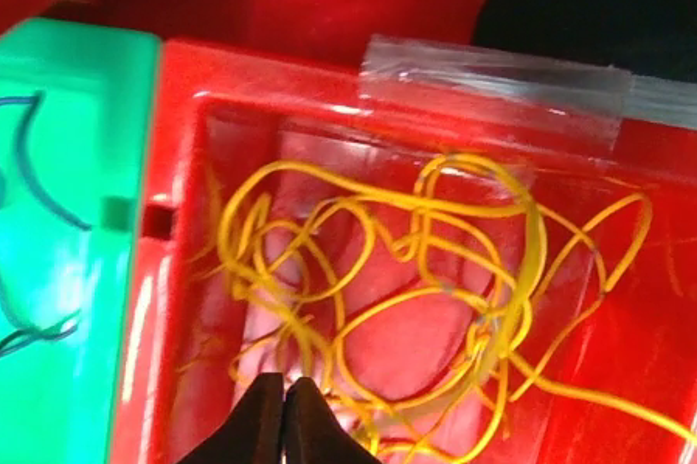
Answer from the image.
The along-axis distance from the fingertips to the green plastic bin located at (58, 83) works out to 0.040 metres.
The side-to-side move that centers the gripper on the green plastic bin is 0.045 metres to the left.
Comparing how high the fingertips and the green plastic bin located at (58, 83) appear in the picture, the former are lower.
